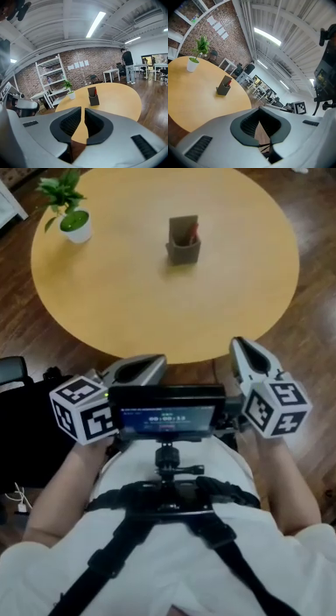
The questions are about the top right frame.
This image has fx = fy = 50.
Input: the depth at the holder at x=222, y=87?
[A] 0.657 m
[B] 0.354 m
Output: B
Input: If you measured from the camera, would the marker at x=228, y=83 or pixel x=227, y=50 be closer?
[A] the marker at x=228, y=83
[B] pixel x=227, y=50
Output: A
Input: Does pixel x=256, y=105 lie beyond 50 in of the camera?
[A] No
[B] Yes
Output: B
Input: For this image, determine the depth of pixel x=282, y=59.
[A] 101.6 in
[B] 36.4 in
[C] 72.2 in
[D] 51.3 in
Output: C
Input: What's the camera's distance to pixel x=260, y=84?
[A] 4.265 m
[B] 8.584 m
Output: A
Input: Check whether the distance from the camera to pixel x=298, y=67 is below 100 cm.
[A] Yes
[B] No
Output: B
